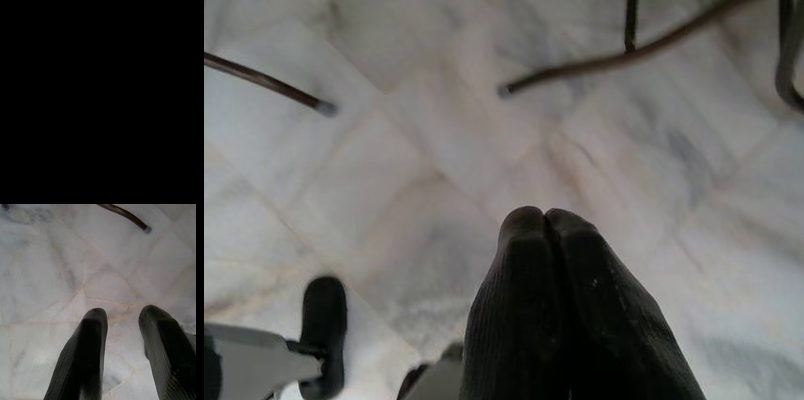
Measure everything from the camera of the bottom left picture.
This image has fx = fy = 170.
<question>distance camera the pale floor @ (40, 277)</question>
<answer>738 mm</answer>
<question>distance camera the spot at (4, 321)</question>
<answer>756 mm</answer>
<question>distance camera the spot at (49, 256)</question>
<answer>735 mm</answer>
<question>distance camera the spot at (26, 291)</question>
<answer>748 mm</answer>
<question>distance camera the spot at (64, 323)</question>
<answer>704 mm</answer>
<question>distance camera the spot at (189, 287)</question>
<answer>602 mm</answer>
